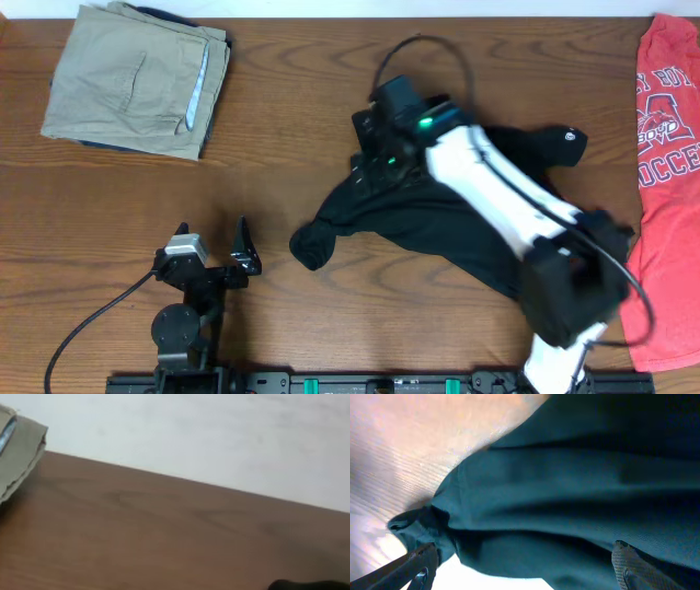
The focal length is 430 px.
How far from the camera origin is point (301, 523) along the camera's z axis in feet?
2.077

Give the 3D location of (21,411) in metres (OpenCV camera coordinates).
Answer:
(-0.210, -0.112, 0.568)

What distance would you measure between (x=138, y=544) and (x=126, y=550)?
0.068 ft

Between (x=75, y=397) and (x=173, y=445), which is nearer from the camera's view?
(x=75, y=397)

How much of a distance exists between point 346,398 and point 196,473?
0.214m

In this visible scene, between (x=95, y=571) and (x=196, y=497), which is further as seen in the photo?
(x=196, y=497)

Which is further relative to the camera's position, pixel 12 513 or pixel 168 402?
pixel 168 402

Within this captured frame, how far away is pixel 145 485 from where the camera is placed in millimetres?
591

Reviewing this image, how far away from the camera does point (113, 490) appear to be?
54.6 centimetres

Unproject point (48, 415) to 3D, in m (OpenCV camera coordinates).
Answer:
(-0.175, -0.106, 0.577)

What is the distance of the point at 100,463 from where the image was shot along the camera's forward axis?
2.000 ft

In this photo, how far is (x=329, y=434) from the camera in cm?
65.2

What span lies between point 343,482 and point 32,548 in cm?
48.6

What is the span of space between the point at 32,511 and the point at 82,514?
0.188 ft

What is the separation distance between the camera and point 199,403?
1.979 ft

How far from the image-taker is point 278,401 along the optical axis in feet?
2.031

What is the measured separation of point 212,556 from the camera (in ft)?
1.577

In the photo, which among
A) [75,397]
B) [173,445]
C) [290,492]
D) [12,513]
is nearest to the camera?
[12,513]

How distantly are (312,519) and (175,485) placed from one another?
19.8 centimetres

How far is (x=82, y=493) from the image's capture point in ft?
1.684

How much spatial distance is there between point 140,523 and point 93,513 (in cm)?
5.4

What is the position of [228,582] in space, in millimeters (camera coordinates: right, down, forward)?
(51, 92, 446)

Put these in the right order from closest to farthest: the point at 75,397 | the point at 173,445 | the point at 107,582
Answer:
the point at 107,582
the point at 75,397
the point at 173,445
